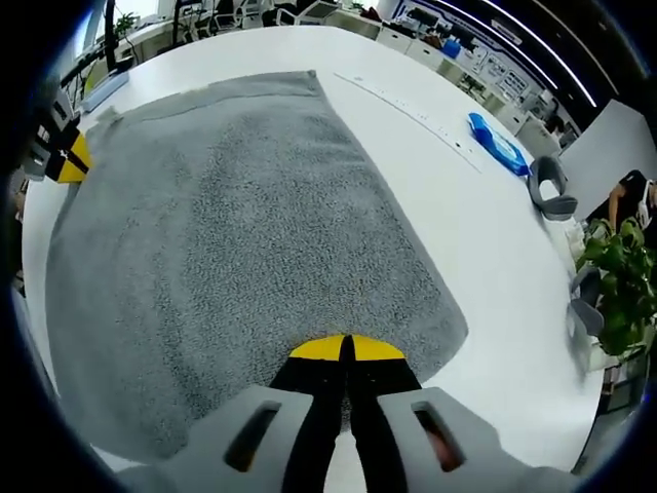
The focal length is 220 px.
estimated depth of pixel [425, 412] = 5.1 cm.
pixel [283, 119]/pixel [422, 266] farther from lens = Pixel [283, 119].
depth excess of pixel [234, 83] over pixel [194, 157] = 6.7 cm.
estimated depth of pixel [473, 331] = 15.0 cm.
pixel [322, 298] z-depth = 12.2 cm.
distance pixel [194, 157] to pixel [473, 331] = 27.4 cm.
